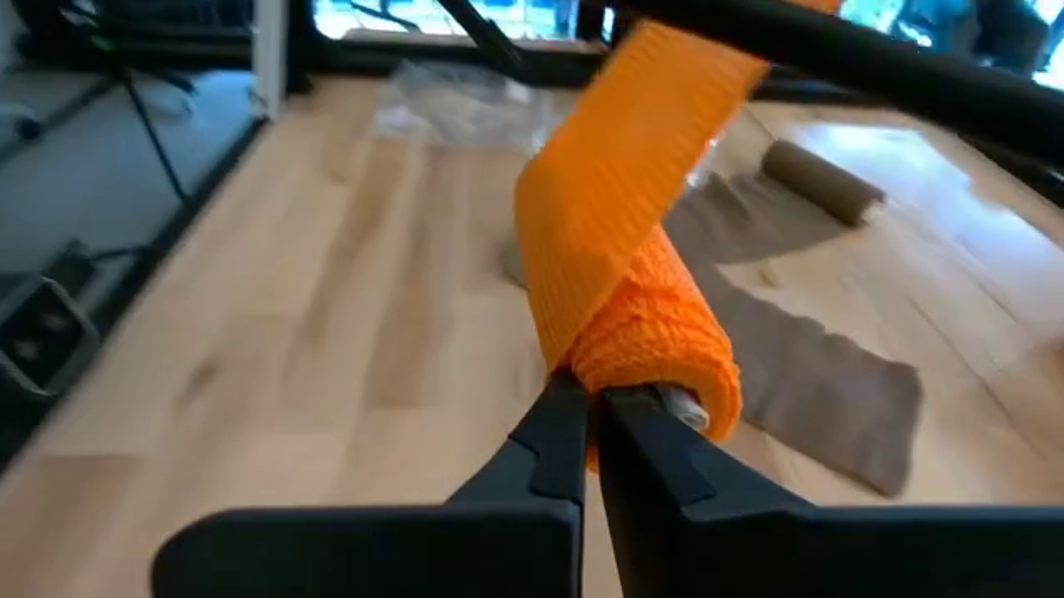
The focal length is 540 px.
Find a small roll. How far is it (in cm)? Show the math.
Position in the image: (837, 190)
Edges: (766, 152), (867, 209)
Size in the image = √((867 - 766)² + (209 - 152)²) = 116 px
Actual size ≈ 9.6 cm
Distance from the camera = focal length · actual size / size in the image = 540 · 9.6 / 116 = 44.7 cm
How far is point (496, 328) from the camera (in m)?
0.313
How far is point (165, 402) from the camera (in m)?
0.258
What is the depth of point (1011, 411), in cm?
29.6
